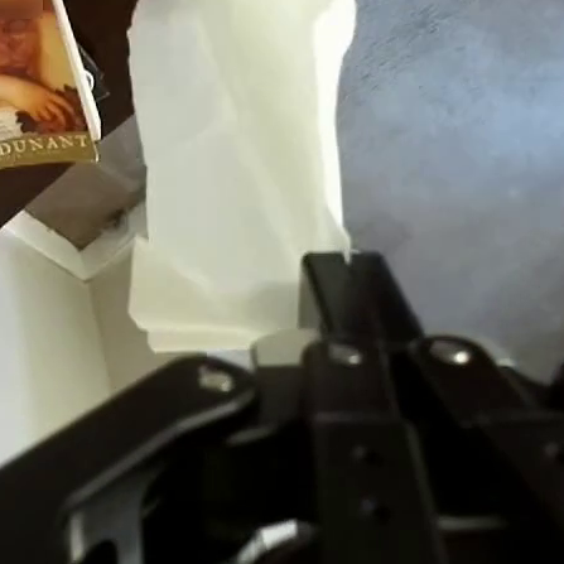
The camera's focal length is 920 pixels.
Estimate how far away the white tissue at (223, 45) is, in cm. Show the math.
Real span ≈ 4.9 cm
Endpoints: (128, 61), (355, 25)
Span in pixels = sqrt((355 - 128)^2 + (61 - 25)^2) = 230 px
Depth = focal length * real span / span in pixels = 920 * 4.9 / 230 = 19.6 cm
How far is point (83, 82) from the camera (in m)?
0.633
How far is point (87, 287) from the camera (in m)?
1.827
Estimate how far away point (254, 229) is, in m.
0.183
